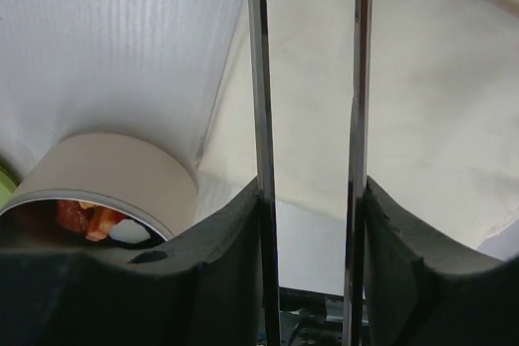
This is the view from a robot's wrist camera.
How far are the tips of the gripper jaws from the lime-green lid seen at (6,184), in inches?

Estimated at 10.2 in.

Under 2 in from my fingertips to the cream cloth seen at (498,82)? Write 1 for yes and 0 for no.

0

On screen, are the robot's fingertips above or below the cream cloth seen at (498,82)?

In the picture, the robot's fingertips are below the cream cloth seen at (498,82).

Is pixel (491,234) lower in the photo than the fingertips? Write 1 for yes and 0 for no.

1.

